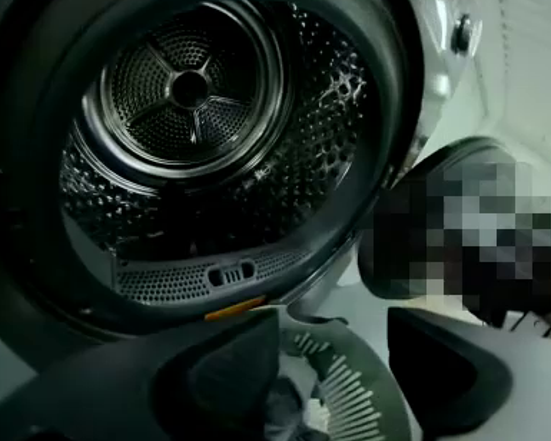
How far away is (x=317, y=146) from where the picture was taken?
21.23 inches

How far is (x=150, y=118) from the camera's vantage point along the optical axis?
50.5 centimetres

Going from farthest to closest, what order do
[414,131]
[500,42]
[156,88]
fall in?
1. [500,42]
2. [156,88]
3. [414,131]

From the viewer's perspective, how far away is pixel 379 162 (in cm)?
29.0

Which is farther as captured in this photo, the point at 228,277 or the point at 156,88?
the point at 156,88

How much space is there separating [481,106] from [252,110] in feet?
14.31

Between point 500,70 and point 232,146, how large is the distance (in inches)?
157.81

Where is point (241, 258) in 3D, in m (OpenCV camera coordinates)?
(-0.054, 0.059, 0.345)

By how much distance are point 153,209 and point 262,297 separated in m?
0.45

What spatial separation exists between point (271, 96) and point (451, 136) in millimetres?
3457

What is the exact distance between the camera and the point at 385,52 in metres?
0.16

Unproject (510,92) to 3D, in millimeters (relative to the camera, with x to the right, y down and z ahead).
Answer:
(3866, -2232, 1902)

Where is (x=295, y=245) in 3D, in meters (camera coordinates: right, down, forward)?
(0.036, 0.047, 0.400)

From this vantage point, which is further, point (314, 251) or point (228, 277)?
point (314, 251)

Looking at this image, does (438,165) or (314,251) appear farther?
(314,251)

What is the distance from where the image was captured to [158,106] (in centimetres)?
49.6

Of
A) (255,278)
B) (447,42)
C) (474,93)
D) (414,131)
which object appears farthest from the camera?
(474,93)

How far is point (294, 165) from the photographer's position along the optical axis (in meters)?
0.62

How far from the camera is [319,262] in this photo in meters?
0.41

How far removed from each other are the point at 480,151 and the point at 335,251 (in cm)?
33.6

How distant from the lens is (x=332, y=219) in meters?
0.39

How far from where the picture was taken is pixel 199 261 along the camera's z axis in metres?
0.31

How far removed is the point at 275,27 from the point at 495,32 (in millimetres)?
3029
